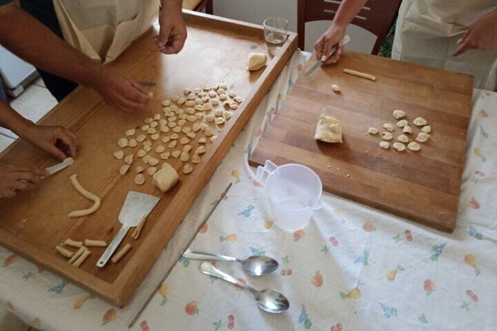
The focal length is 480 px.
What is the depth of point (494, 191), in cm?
101.9
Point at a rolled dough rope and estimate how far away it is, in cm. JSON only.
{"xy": [85, 195], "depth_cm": 102.0}
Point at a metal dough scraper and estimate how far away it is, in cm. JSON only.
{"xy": [129, 219], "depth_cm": 98.1}
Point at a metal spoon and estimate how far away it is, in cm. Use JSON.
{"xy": [247, 263], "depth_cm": 91.5}
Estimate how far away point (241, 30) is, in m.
1.428
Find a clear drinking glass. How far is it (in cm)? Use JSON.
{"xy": [275, 32], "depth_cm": 134.8}
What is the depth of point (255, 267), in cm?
91.1
